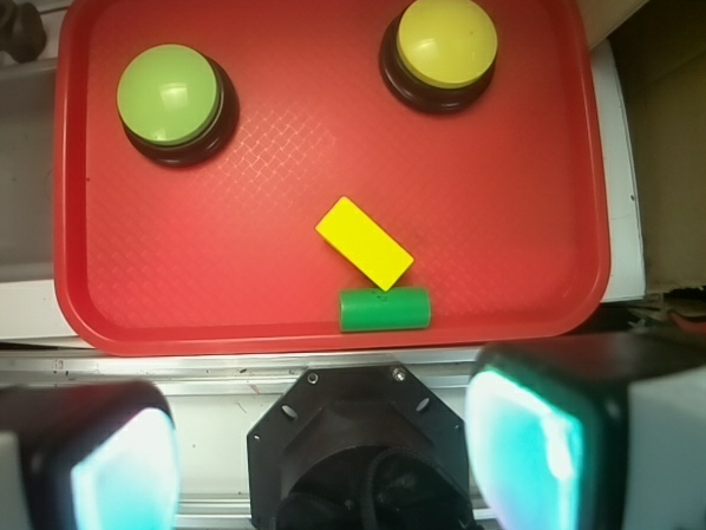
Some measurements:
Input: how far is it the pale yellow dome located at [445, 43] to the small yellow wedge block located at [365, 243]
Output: 14.7 centimeters
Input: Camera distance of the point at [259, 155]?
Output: 28.3 centimeters
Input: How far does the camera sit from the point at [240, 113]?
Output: 28.3 centimeters
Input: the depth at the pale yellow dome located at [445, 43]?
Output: 26.3 centimeters
